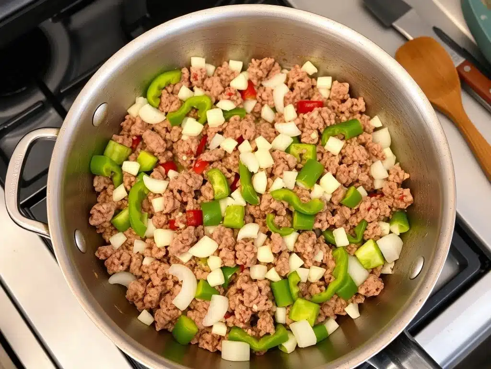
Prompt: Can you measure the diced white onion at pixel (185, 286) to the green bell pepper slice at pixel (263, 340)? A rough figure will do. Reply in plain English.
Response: The diced white onion at pixel (185, 286) and the green bell pepper slice at pixel (263, 340) sit about 0.07 m from each other.

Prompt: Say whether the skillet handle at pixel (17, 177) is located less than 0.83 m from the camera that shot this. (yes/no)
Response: yes

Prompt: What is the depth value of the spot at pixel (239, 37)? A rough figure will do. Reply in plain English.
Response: The spot at pixel (239, 37) appears at a camera distance of 0.53 m.

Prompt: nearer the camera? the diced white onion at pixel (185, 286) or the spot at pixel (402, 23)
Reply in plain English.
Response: Comparing the diced white onion at pixel (185, 286) and the spot at pixel (402, 23), the smaller distance from the camera belongs to the diced white onion at pixel (185, 286).

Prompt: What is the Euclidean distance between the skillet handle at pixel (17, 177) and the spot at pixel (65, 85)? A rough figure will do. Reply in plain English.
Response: The estimated distance from the spot at pixel (65, 85) to the skillet handle at pixel (17, 177) is 0.14 m.

